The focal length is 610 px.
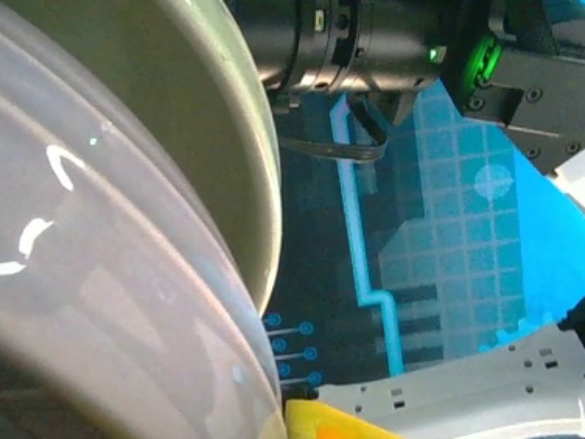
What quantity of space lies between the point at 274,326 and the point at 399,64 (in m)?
0.589

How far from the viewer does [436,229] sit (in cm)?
75.9

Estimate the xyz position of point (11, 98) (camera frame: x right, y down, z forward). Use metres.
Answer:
(-0.026, -0.011, 0.053)

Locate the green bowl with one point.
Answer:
(147, 28)

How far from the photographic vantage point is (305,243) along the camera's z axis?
76.6 cm

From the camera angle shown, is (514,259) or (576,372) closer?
(576,372)

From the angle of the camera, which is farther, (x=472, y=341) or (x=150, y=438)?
(x=472, y=341)

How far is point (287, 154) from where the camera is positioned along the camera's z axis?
73.6 centimetres

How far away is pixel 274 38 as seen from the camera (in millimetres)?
224

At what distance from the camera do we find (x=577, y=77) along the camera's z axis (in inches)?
9.41

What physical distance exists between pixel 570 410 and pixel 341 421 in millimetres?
372

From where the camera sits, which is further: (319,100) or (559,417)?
(319,100)

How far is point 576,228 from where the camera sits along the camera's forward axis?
75.5 centimetres

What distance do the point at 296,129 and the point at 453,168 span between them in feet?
0.635

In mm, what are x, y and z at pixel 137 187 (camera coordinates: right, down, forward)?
(-16, -3, 62)

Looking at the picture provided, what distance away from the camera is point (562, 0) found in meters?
0.246

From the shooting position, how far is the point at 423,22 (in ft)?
0.803

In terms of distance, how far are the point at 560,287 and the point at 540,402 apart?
0.412 meters
